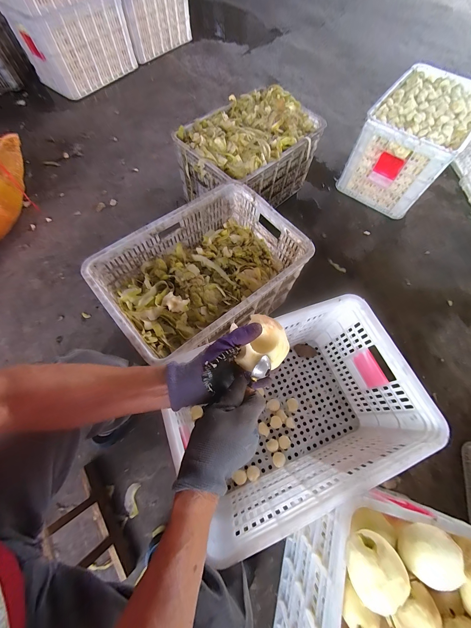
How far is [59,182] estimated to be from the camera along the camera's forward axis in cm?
111.3

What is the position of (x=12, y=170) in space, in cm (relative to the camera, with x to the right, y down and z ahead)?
(-82.6, -53.1, 87.6)

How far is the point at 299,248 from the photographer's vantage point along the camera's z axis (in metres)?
0.688

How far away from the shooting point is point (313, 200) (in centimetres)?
113.1

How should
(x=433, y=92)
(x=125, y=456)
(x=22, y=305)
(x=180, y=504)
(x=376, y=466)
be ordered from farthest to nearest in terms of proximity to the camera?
(x=433, y=92)
(x=22, y=305)
(x=125, y=456)
(x=376, y=466)
(x=180, y=504)

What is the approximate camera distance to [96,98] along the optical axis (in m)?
1.389

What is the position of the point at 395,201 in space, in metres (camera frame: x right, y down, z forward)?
(0.696, -0.490, 1.031)

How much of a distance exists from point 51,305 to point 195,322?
569 mm

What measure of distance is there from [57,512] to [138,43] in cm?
227.3

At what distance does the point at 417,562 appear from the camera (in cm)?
36.9

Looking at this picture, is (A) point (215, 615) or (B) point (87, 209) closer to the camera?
(A) point (215, 615)

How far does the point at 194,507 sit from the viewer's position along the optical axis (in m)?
0.247

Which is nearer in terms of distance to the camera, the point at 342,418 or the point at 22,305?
the point at 342,418

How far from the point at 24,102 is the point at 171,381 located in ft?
6.569

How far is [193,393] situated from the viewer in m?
0.302

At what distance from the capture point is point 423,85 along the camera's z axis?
0.978 m

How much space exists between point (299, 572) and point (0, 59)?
2.477 m

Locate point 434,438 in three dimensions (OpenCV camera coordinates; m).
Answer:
(0.394, 0.246, 0.469)

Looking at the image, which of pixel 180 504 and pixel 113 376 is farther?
pixel 113 376

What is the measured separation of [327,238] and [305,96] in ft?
3.718

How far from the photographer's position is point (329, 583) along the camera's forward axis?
15.61 inches

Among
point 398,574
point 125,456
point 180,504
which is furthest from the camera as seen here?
point 125,456

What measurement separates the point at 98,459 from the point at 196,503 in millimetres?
598
